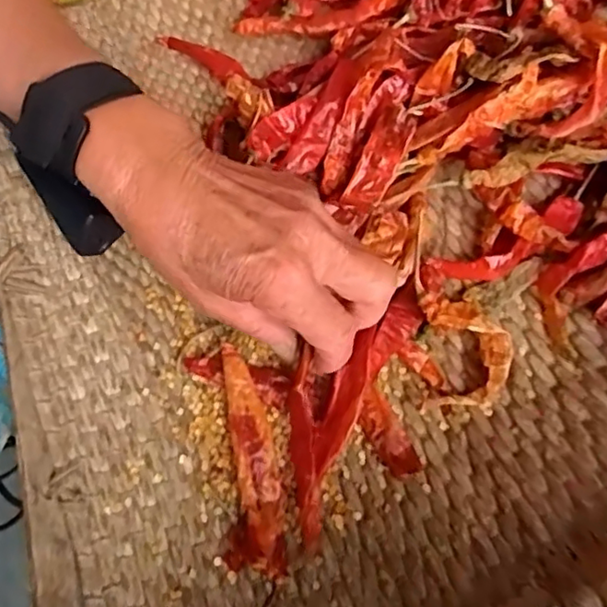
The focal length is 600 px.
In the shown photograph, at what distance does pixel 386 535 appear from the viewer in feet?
0.95

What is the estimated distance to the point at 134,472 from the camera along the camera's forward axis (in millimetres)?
287

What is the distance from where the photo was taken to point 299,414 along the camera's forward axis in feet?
0.97

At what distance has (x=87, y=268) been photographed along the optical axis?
0.32m

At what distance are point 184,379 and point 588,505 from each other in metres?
0.19

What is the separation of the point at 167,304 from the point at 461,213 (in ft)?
0.58

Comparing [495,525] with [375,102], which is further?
[375,102]

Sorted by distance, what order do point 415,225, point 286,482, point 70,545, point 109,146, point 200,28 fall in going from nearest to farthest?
point 109,146 < point 70,545 < point 286,482 < point 415,225 < point 200,28

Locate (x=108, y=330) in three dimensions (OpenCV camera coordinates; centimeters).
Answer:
(-10.6, 1.3, 30.8)

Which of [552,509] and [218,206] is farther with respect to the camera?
[552,509]

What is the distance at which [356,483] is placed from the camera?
0.30 metres

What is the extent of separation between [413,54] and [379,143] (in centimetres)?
6.0

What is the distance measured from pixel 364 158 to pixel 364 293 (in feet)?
0.33

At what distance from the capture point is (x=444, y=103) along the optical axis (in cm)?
33.8

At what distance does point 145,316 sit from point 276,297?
105mm

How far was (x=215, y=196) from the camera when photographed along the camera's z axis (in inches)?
9.76

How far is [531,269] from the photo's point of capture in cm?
34.5

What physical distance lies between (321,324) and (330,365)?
0.097 ft

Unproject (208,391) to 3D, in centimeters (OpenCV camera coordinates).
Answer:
(-5.2, 4.4, 31.0)

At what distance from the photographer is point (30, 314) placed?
296 mm

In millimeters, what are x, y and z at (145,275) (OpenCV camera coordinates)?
(-92, -17, 329)

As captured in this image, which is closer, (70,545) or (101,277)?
(70,545)

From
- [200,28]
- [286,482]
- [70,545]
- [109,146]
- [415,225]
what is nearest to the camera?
[109,146]
